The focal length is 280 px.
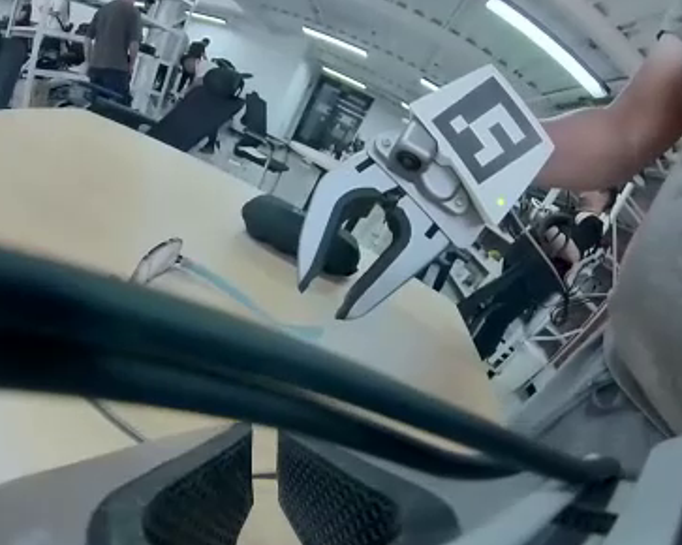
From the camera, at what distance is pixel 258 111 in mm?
2616

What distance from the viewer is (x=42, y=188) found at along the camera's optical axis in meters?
0.193

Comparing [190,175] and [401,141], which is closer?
[401,141]

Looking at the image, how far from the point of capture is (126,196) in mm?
275

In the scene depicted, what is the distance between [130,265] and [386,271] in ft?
0.674

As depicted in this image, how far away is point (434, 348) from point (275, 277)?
233mm

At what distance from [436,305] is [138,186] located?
521mm

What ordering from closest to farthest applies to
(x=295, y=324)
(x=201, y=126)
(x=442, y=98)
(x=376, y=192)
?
1. (x=442, y=98)
2. (x=376, y=192)
3. (x=295, y=324)
4. (x=201, y=126)

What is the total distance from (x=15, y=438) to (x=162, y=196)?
0.327 meters

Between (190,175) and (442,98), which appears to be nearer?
(442,98)

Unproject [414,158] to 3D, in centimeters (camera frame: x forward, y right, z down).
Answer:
(18.3, 4.9, -7.3)

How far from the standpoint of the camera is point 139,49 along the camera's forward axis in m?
2.242

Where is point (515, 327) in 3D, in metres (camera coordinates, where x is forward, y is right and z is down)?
(2.506, 1.608, 0.479)

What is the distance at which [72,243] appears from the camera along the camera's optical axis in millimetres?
170

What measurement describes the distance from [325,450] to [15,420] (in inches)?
5.88

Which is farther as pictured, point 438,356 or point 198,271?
point 438,356

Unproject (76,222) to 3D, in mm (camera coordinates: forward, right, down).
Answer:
(189, -242, -51)

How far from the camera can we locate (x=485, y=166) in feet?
0.549

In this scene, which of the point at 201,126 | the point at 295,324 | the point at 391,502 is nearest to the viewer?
the point at 391,502

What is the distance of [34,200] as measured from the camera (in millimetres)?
175

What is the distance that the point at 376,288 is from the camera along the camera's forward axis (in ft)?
0.693

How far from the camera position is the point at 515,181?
16.4 centimetres

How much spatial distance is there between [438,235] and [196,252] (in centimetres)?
22.2
